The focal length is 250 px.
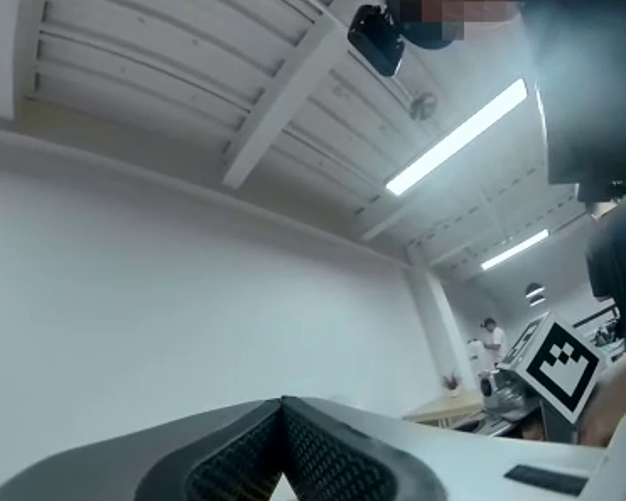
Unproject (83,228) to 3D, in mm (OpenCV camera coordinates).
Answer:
(-1241, -138, 1063)

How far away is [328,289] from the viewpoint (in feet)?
7.049

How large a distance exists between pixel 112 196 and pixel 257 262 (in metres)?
1.058

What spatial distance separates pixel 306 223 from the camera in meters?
2.214

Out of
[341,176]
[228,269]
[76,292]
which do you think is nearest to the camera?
[76,292]

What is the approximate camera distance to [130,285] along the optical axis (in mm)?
1124

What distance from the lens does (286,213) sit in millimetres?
2095

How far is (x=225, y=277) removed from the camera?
1.545 metres

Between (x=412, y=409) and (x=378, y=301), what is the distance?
1.124 m

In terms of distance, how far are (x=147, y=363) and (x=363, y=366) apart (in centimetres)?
161.2

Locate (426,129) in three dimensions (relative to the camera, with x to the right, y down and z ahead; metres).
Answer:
(0.973, -1.034, 2.004)

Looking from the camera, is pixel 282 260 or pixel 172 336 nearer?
pixel 172 336

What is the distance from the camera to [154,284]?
121.6cm

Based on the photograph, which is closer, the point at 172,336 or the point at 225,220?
the point at 172,336

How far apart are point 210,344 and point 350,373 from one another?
112.3 cm

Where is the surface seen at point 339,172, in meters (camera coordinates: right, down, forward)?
(0.250, -0.707, 2.277)

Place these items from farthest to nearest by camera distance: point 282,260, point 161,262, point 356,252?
point 356,252 → point 282,260 → point 161,262

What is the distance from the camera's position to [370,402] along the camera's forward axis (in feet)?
5.991

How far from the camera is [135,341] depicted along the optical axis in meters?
1.017

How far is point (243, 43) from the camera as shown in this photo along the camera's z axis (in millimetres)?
1234

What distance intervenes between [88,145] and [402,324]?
3.187 m

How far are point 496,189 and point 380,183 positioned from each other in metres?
1.735

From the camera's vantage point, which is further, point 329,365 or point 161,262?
point 329,365
